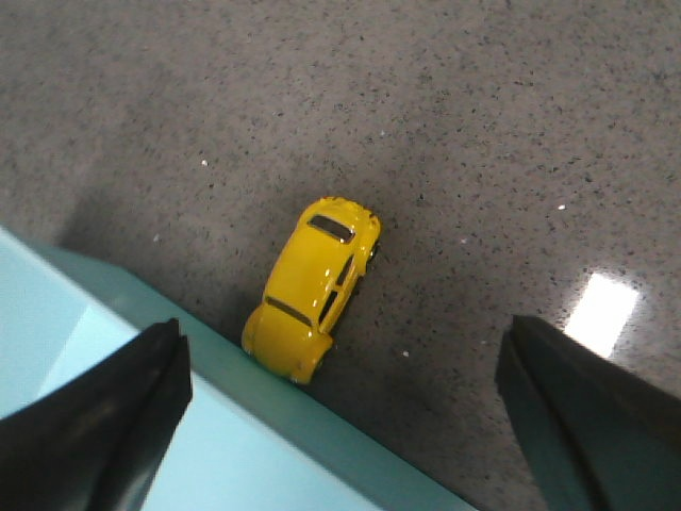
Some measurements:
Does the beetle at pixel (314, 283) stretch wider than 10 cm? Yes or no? No
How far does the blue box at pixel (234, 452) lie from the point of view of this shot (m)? ~0.304 m
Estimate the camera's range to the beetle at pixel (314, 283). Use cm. ~27.4 cm
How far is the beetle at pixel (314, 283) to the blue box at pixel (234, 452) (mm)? ~115 mm
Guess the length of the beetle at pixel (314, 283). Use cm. ~10.6 cm
